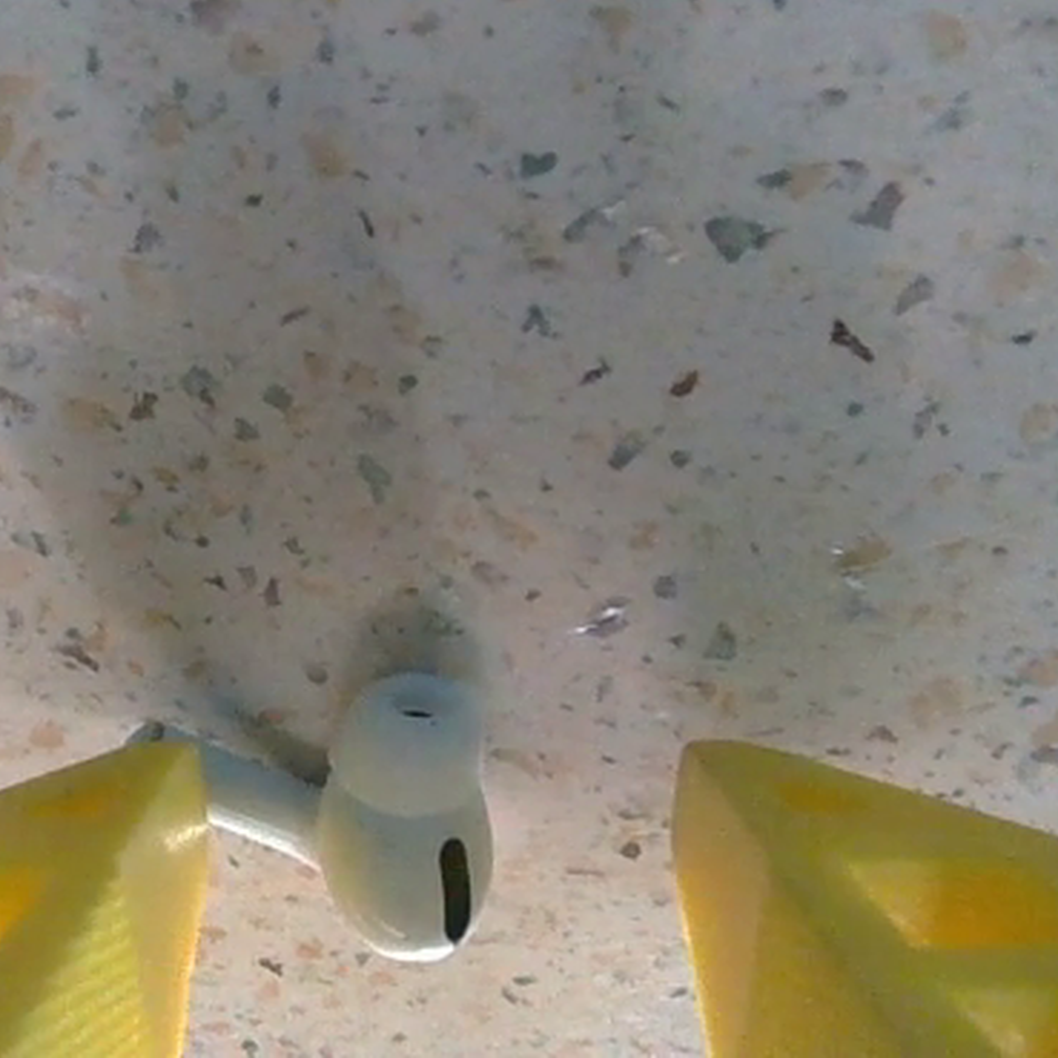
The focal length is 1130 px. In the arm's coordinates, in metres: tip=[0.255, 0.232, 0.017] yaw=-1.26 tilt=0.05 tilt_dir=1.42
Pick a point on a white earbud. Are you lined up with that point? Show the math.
White earbud: at (405, 815)
Spot straight below the gripper: (439, 798)
Offset right in the picture ≈ -0.003 m
Offset up in the picture ≈ 0.000 m
Picture right, in the arm's axes = (cos(yaw), sin(yaw)) = (cos(-1.26), sin(-1.26)) = (0.306, -0.952)
Picture up, in the arm's axes = (-sin(yaw), cos(yaw)) = (0.952, 0.306)
Move = offset right * picture right + offset up * picture up = -0.003 * (0.306, -0.952) + 0.000 * (0.952, 0.306) = (-0.001, 0.003) m
Goal = tip + move = (0.255, 0.232) + (-0.001, 0.003) = (0.254, 0.235) m
Distance to move = sqrt((-0.001)^2 + 0.003^2) = 0.003 m
Lined up (within 0.02 m)? 0.003 < 0.02, so yes
